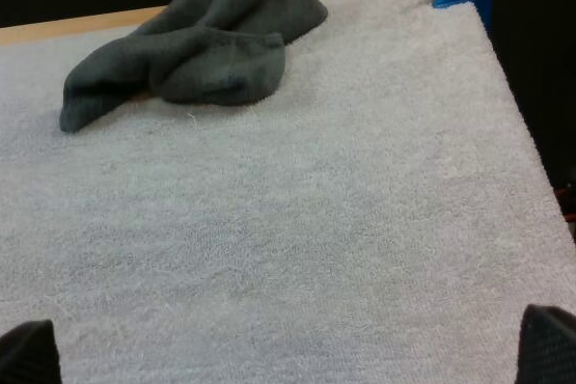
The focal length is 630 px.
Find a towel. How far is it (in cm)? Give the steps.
Position in the image: (210, 49)
Edges: (71, 71), (317, 25)
Span in the image = √((317 - 71)² + (71 - 25)²) = 250 px
Physical span ≈ 23.7 cm
Distance = focal length · physical span / span in the image = 630 · 23.7 / 250 = 59.7 cm
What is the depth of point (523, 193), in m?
0.417
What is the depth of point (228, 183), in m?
0.476
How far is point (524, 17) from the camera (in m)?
0.841
